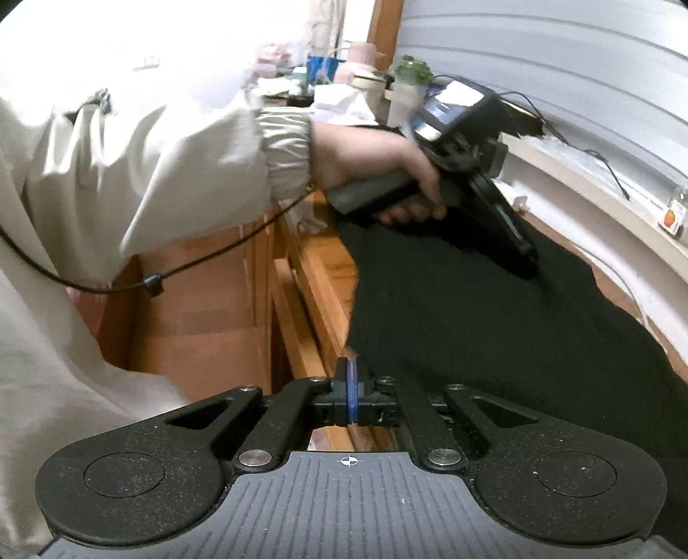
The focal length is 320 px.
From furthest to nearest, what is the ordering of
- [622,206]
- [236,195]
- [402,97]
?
[402,97] > [622,206] > [236,195]

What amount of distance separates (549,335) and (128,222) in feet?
1.210

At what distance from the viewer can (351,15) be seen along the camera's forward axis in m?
1.064

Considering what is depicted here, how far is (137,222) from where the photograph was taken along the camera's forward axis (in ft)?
0.724

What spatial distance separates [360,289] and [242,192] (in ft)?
0.425

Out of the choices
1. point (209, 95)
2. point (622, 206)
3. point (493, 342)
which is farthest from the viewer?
point (209, 95)

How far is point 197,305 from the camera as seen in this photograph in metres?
1.202

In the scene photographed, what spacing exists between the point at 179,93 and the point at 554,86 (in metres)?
1.723

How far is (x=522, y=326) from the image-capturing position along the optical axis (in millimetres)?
228

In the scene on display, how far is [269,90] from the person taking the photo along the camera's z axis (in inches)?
42.52

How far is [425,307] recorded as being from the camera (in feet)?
0.761

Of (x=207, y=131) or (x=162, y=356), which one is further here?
(x=162, y=356)

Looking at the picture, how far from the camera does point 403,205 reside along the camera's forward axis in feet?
1.001

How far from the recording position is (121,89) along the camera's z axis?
45.65 inches

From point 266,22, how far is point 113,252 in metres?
1.690

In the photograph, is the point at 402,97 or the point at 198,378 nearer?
the point at 402,97

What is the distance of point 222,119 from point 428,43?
90.6 cm

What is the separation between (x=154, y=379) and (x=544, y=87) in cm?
80.8

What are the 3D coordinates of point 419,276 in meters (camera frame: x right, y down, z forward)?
(0.055, -0.011, 0.260)

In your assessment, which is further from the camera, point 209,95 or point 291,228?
point 209,95

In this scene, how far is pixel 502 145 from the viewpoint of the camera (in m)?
0.481

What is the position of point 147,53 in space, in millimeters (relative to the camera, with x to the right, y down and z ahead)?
(-1094, -1256, 1094)

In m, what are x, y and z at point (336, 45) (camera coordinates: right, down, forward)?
(-0.080, -1.136, 1.185)
